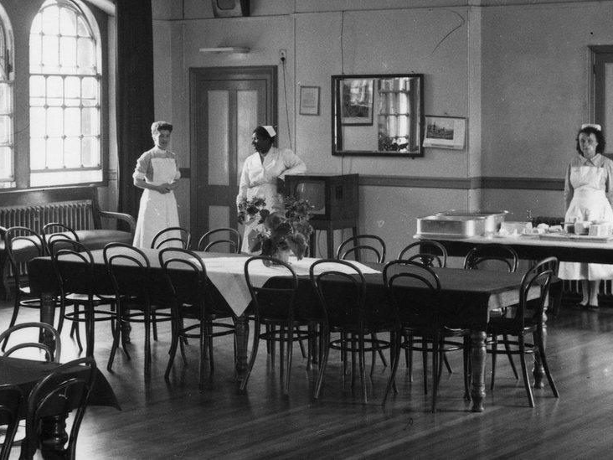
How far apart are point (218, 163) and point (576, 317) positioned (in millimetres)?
4692

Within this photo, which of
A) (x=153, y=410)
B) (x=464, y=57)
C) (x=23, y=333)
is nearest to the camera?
(x=153, y=410)

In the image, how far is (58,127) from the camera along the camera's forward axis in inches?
485

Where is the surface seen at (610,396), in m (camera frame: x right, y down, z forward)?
(1.76, 0.97, 6.86)

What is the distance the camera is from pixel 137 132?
1264 centimetres

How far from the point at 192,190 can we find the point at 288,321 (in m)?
6.17

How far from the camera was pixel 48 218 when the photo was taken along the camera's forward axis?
1191cm

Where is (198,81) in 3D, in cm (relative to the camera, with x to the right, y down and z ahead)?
(-117, -161, 1288)

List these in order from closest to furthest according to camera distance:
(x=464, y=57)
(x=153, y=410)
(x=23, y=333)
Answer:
(x=153, y=410)
(x=23, y=333)
(x=464, y=57)

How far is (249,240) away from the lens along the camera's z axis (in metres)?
9.21

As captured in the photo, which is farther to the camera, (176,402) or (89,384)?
(176,402)

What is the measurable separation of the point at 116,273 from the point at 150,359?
594 millimetres

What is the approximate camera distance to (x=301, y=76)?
39.4ft

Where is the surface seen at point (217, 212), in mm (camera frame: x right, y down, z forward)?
(-973, -192, 12941)

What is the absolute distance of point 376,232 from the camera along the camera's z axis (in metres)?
11.7

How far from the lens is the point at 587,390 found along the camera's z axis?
7045mm

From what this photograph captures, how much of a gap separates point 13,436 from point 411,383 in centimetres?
350

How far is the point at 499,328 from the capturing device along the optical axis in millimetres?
6676

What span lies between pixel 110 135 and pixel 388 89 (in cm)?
323

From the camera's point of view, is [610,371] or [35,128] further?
[35,128]

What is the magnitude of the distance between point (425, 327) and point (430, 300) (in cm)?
22

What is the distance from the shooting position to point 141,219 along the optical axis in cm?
1095
